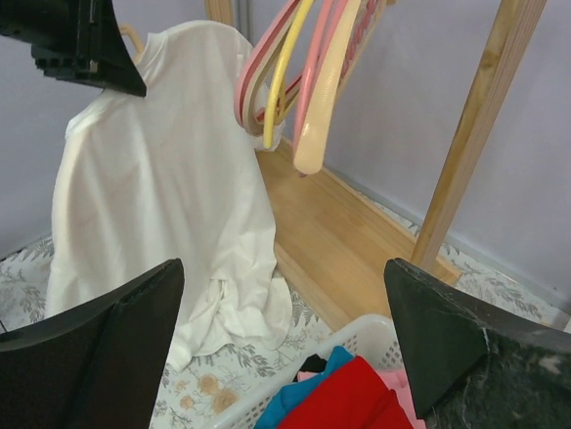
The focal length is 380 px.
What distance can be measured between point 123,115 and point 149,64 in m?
0.066

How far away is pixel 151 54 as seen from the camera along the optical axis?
432mm

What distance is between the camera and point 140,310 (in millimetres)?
105

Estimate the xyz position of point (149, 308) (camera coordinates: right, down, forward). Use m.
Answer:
(-0.040, 0.027, 0.112)

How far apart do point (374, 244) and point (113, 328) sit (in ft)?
2.355

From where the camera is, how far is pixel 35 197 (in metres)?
0.765

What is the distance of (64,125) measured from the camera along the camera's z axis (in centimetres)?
73.8

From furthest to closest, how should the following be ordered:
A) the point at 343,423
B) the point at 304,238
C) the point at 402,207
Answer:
the point at 402,207
the point at 304,238
the point at 343,423

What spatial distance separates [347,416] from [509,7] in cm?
42.1

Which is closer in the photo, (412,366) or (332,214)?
(412,366)

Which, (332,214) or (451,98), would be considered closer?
(451,98)

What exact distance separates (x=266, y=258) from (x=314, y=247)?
115mm

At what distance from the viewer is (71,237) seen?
0.400 meters

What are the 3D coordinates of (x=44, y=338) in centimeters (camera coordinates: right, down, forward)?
(-4.6, 2.3, 7.2)

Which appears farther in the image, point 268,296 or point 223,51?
point 268,296

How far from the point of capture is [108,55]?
37.4 centimetres

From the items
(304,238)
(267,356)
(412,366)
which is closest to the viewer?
(412,366)

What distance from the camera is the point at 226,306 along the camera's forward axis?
0.666m

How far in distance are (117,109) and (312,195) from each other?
1.713 feet

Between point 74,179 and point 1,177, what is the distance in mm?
440

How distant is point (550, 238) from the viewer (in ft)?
2.201

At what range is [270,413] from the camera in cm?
42.0

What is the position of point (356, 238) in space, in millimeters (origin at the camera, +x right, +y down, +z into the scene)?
(145, 49, 782)
